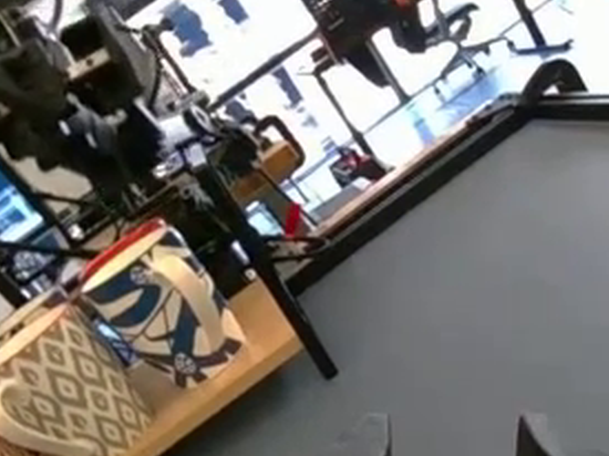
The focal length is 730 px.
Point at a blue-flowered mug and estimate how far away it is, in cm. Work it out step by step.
Position in the image: (147, 286)
Opposite edges: (129, 342), (205, 268)
Size in the image = √((205 - 129)² + (342 - 268)²) = 106 px
Physical size ≈ 7.3 cm
Distance from the camera = focal length × physical size / size in the image = 730 × 7.3 / 106 = 50.3 cm
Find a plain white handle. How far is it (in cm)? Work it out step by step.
Position in the image: (195, 288)
Opposite edges: (167, 255), (223, 332)
Size in the image = √((223 - 167)² + (332 - 255)²) = 95 px
Physical size ≈ 6.6 cm
Distance from the camera = focal length × physical size / size in the image = 730 × 6.6 / 95 = 50.7 cm
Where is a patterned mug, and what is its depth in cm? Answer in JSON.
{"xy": [63, 403], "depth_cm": 49.0}
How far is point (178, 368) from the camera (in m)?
0.514
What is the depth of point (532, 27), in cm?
298.8
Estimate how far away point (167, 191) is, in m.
0.652
